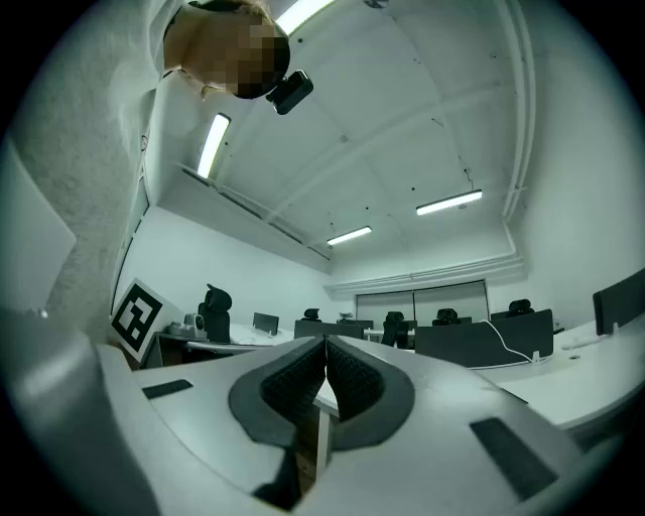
1. Report the depth value at the spot at pixel 342,206. Report lengths in feet. Format: JSON
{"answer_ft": 11.2}
2. How far from the camera would you say the spot at pixel 206,212 is, in feet? Format: JSON
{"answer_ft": 9.0}
3. Can you tell if the spot at pixel 253,337 is closer to the camera than the spot at pixel 373,203? Format: JSON
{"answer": true}
4. distance from the spot at pixel 247,160 to the spot at pixel 342,206, in feet? Format: JSON
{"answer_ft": 7.3}
5. How far into the scene is the spot at pixel 356,133, counting from the camera, in feet? Format: JSON
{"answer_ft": 6.3}
6. Could you tell me how far apart the spot at pixel 289,313 and the spot at pixel 373,203 really are, in feet? Format: JSON
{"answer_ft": 11.0}
7. Estimate the true distance between the spot at pixel 253,337 and the spot at pixel 206,212. Report lengths in feet. Format: JSON
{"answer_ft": 9.4}
